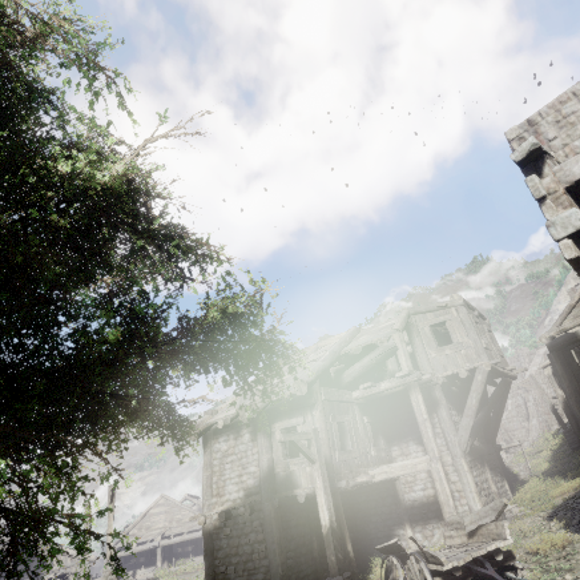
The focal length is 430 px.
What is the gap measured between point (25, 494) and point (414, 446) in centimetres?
1465

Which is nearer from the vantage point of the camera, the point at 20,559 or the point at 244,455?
the point at 20,559

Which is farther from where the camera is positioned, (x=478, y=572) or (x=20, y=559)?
(x=478, y=572)

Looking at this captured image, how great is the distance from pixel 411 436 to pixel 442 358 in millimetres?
3269

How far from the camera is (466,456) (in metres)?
15.4

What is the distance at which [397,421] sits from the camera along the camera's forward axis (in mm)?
16872

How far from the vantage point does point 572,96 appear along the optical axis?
11860 mm

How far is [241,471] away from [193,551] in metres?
34.9

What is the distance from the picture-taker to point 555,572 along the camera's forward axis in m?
7.84

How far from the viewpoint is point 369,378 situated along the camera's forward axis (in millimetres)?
18021

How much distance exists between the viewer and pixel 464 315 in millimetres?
16404

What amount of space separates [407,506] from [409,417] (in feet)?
10.3

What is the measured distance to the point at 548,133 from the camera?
12290mm

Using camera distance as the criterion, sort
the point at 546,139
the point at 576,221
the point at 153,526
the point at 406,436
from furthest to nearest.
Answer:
the point at 153,526
the point at 406,436
the point at 546,139
the point at 576,221

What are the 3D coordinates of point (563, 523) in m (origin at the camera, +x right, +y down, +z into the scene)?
(7.42, 6.29, 11.14)

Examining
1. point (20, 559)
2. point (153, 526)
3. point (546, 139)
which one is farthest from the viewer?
point (153, 526)

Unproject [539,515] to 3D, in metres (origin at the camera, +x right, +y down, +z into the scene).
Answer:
(7.83, 7.02, 12.92)

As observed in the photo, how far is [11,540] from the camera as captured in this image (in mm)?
4866

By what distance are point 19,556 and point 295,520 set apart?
1143 centimetres

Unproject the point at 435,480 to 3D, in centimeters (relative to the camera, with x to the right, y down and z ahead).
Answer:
(468, 603, 1338)

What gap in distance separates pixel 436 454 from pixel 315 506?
8.06m

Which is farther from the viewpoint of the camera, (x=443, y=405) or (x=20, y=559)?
(x=443, y=405)

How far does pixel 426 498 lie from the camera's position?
15.5 meters
